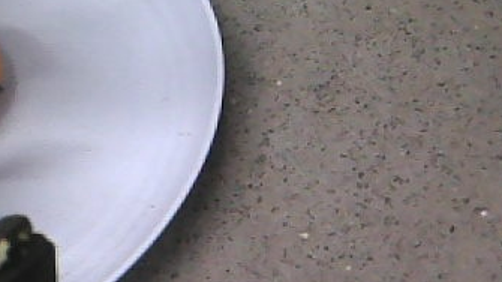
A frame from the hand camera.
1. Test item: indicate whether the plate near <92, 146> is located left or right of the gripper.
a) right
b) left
b
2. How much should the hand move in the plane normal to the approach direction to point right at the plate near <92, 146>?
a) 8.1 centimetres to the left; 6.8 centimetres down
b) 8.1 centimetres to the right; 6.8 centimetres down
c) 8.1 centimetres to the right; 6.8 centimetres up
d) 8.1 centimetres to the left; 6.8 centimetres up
a
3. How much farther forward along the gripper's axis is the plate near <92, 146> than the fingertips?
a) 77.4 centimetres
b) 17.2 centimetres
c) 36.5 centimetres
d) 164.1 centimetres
b
